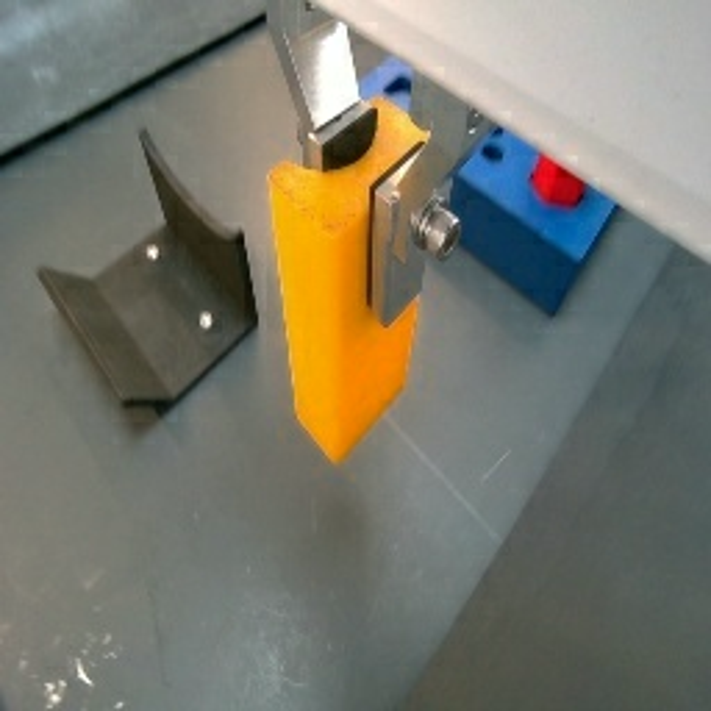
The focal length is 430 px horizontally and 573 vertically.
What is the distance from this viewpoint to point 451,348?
1.091 ft

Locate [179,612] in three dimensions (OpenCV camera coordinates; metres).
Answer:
(-0.097, 0.112, 0.249)

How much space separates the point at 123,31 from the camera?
1.507 ft

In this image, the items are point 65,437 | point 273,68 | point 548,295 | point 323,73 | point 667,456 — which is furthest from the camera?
point 273,68

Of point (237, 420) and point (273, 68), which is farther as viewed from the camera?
point (273, 68)

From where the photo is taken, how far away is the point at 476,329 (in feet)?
1.120

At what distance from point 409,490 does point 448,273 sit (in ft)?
0.495

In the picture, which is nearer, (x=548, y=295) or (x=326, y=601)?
(x=326, y=601)

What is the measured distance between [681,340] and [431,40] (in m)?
0.302

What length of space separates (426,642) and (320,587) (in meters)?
0.065

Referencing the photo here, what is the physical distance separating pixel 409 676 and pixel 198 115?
0.436m

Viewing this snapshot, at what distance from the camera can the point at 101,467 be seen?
11.24 inches

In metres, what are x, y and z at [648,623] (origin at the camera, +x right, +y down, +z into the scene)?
(0.129, 0.086, 0.183)

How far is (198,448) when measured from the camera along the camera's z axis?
293 millimetres

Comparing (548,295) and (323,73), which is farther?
(548,295)

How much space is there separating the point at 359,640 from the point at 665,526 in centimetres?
16.3

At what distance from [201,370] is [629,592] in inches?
10.70

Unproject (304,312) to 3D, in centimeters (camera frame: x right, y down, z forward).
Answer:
(-1.6, -1.2, 15.6)

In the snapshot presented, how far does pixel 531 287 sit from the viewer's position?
34.7 cm

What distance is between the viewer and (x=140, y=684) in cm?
23.3

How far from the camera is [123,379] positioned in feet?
0.918

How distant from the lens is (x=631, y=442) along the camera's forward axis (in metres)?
0.256

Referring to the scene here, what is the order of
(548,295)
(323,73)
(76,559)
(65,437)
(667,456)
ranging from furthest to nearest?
(548,295) → (65,437) → (76,559) → (667,456) → (323,73)
